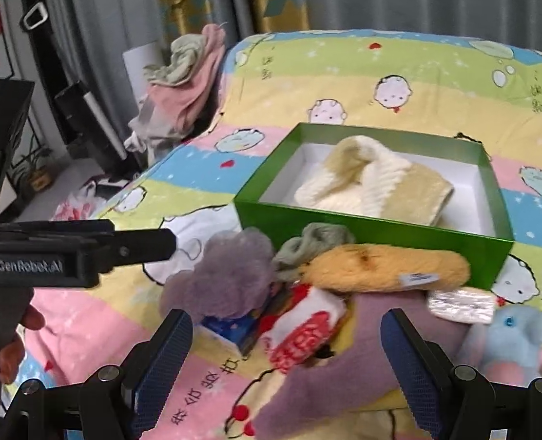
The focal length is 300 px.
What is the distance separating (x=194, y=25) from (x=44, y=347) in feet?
3.874

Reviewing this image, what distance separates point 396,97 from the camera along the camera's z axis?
50.0 centimetres

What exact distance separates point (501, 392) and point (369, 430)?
15.0 centimetres

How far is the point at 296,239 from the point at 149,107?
625mm

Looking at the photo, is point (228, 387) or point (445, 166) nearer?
point (228, 387)

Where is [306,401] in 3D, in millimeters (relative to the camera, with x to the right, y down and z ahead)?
(21, 110, 158)

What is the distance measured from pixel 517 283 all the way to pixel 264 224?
277mm

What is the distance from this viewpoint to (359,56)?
0.516 meters

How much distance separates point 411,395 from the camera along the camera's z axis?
75 millimetres

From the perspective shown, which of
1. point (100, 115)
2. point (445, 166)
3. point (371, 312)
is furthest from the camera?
point (100, 115)

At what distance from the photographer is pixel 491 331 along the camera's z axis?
152mm

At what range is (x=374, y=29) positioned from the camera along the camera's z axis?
779 millimetres

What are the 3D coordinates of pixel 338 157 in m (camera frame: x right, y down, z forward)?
(0.077, -0.072, 0.333)

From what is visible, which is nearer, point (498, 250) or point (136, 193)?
point (498, 250)

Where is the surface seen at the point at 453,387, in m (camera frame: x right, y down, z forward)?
(0.050, 0.046, 0.062)

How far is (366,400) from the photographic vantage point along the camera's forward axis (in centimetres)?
14.4

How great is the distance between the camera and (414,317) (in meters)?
0.169

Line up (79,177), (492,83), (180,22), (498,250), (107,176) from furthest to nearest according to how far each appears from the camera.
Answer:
(79,177), (107,176), (180,22), (492,83), (498,250)

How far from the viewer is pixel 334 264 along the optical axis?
190 mm

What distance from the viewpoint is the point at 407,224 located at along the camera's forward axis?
229mm

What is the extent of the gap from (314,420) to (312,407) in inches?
0.45

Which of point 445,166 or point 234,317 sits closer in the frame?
point 234,317

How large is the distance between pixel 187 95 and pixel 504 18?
965 millimetres
